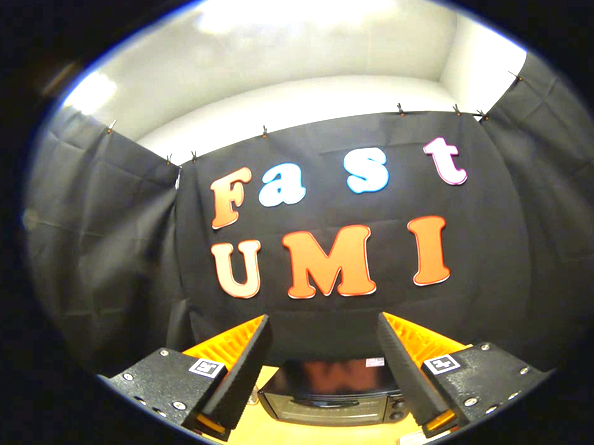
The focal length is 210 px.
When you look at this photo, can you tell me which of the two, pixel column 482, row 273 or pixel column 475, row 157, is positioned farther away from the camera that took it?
pixel column 475, row 157
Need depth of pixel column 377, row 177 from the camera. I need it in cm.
75.4
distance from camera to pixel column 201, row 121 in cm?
190.5
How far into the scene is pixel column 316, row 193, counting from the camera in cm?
81.2
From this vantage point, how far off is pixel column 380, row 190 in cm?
73.4
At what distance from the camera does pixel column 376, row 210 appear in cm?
71.8
